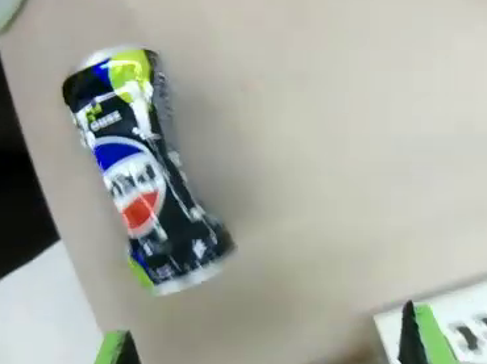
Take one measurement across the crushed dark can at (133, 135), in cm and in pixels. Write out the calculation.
Physical size ≈ 11.3 cm
Opposite edges: (101, 54), (194, 284)
Apparent size = √((194 - 101)² + (284 - 54)²) = 248 px
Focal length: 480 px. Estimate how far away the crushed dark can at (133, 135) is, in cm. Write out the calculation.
Distance = focal length · physical size / apparent size = 480 · 11.3 / 248 = 21.9 cm
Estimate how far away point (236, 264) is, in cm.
26.1
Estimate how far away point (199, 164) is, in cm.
25.7
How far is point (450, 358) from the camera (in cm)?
10.9
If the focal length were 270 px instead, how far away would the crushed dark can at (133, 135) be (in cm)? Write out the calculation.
Distance = focal length · physical size / apparent size = 270 · 11.3 / 248 = 12.3 cm
